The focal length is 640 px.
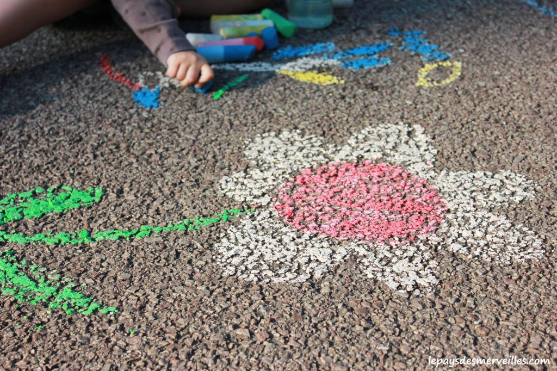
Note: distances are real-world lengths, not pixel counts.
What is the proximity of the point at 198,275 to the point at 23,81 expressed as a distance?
1.24 m

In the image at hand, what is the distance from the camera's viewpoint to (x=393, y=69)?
7.65 feet

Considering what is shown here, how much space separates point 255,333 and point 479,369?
448mm

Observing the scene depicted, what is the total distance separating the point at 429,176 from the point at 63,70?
4.57ft

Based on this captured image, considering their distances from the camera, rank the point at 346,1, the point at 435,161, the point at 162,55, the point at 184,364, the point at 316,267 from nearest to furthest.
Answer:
1. the point at 184,364
2. the point at 316,267
3. the point at 435,161
4. the point at 162,55
5. the point at 346,1

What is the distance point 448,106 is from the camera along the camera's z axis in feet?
6.94

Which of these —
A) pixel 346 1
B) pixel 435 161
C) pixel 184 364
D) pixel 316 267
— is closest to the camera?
pixel 184 364

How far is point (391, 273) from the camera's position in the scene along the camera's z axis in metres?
1.47

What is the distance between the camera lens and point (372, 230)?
160cm

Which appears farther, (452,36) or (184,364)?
(452,36)

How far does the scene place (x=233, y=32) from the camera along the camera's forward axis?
99.2 inches

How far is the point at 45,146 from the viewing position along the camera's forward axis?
193 centimetres

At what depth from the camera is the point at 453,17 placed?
8.98 ft

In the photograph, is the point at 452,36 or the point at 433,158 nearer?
the point at 433,158

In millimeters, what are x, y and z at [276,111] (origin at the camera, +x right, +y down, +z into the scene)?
(-6, -246, 2102)

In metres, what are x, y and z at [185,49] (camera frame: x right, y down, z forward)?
(-0.32, -0.47, 2.21)

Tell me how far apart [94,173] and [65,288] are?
470 mm

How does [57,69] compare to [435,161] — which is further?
[57,69]

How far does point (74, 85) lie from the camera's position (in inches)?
88.5

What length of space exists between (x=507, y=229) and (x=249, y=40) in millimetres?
1257

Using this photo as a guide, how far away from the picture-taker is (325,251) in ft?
5.04

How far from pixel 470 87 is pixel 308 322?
1.25 m

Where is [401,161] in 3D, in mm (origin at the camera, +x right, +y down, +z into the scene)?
(360, -69, 1854)
